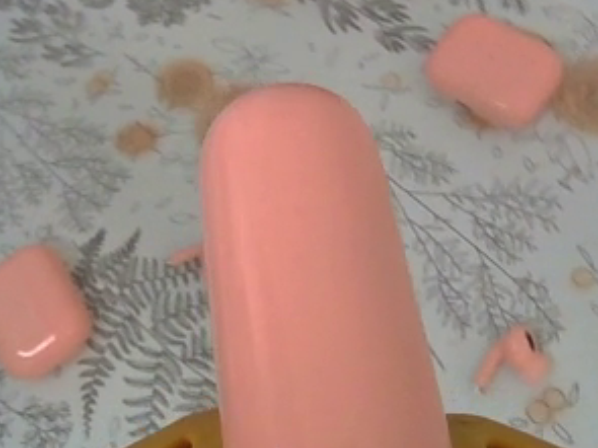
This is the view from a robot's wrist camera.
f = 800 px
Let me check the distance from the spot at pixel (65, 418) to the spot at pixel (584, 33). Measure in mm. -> roughly 299 millimeters
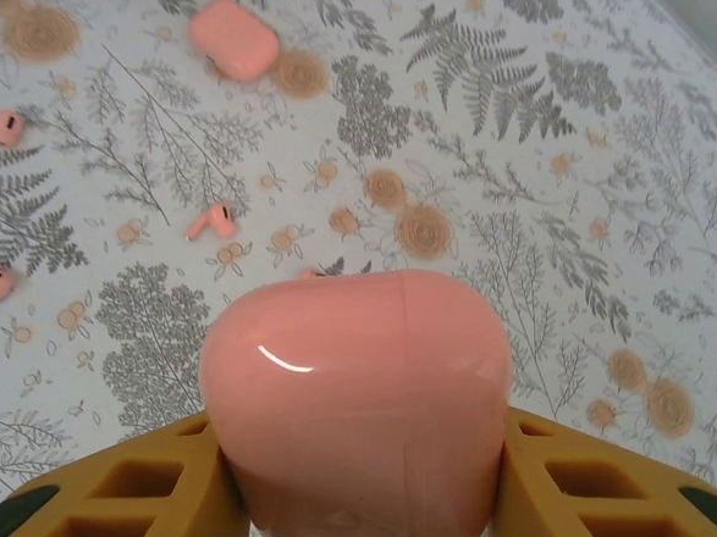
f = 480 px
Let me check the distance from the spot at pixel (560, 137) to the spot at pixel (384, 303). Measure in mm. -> roughly 371 millimeters
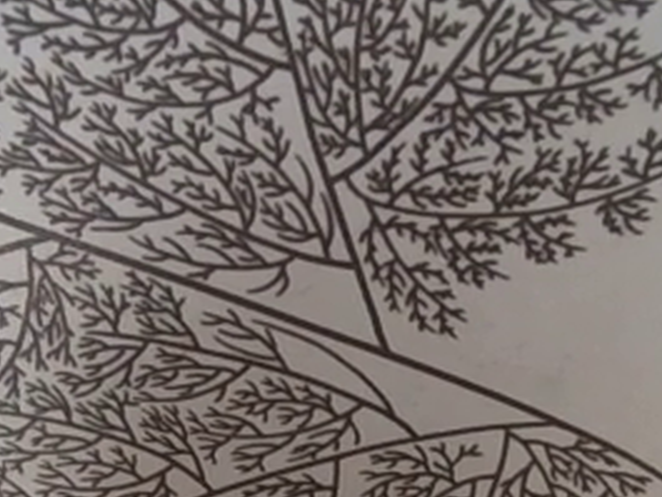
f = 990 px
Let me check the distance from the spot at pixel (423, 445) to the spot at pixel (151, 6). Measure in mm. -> roughly 42 millimeters
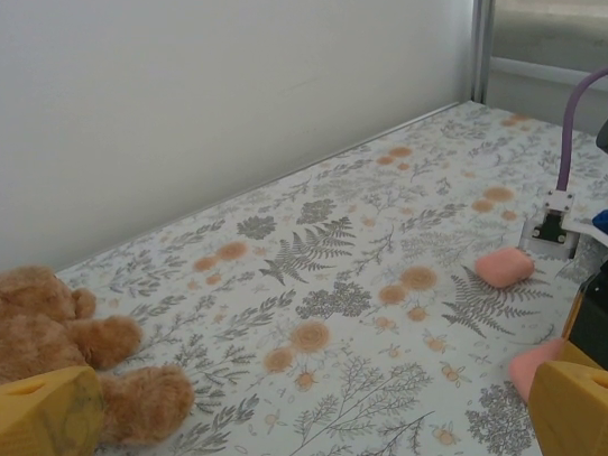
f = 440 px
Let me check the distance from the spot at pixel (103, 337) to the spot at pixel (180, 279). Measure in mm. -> roughly 133 millimeters
